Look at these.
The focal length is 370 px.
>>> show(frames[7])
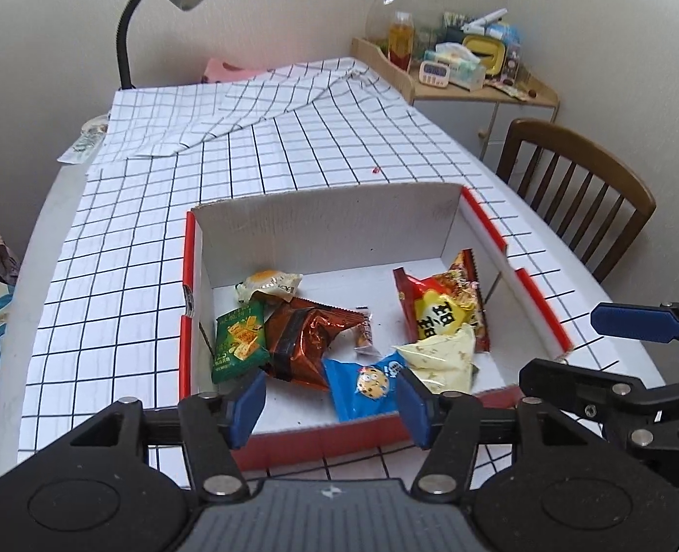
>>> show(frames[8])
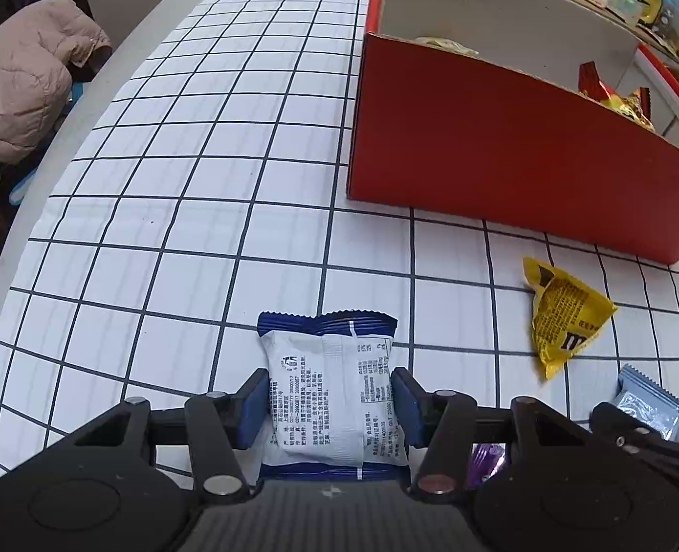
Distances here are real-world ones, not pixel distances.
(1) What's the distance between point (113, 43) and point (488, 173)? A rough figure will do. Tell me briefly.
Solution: Somewhere around 126 cm.
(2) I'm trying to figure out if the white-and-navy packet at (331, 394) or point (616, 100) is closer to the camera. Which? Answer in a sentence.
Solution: It's the white-and-navy packet at (331, 394).
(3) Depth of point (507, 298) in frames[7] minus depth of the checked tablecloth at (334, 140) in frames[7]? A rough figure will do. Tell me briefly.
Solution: Approximately -32 cm.
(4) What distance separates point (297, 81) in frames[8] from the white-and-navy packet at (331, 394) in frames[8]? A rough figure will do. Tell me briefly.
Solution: Roughly 25 cm in a straight line.
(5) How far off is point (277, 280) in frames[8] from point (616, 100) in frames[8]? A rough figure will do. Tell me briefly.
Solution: Around 29 cm.
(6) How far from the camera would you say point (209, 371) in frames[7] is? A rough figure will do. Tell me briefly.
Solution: Depth: 28 cm.
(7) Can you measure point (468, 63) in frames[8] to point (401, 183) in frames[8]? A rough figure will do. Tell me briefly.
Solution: roughly 8 cm
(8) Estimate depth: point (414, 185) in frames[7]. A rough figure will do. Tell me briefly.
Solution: Approximately 35 cm.
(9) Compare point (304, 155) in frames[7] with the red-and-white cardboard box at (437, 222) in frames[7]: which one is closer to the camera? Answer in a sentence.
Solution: Pretty sure it's the red-and-white cardboard box at (437, 222) in frames[7].
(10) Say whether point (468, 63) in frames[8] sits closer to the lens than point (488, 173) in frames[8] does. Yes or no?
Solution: yes
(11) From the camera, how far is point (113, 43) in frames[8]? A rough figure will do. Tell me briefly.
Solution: Roughly 84 cm from the viewpoint.
